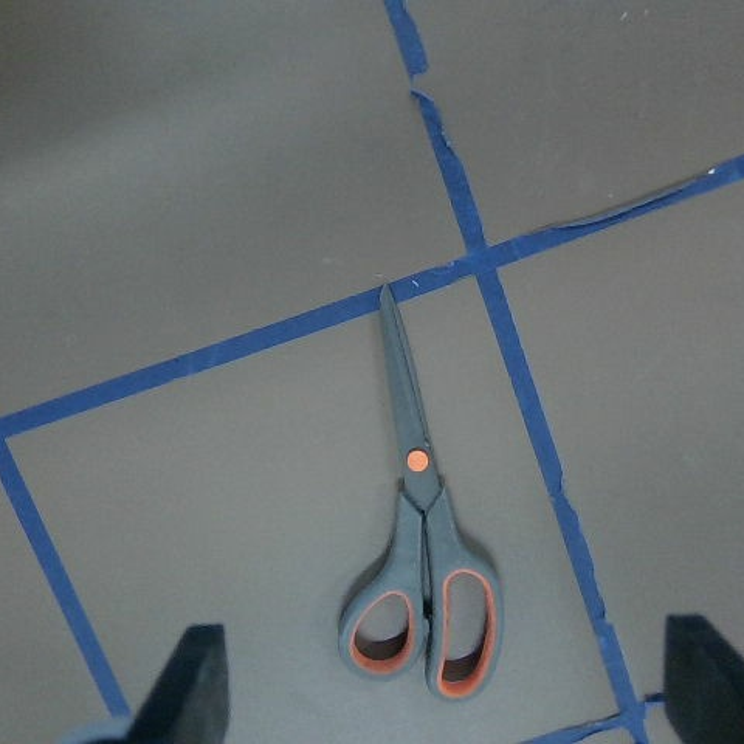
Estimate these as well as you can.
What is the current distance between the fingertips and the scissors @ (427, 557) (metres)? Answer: 0.183
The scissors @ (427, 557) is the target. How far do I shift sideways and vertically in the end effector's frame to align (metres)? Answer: 0.005 to the right, 0.047 down
